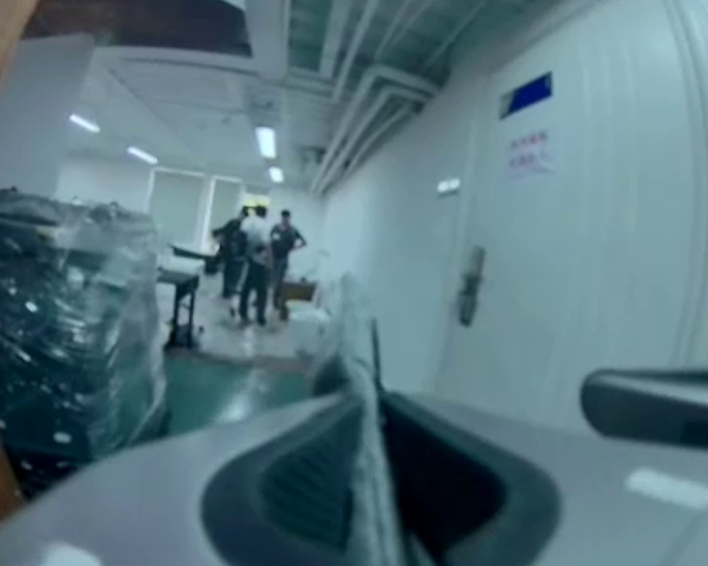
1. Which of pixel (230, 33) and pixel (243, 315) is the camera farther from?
Pixel (243, 315)
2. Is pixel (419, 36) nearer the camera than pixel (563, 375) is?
No
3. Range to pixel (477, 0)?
Approx. 1.05 metres
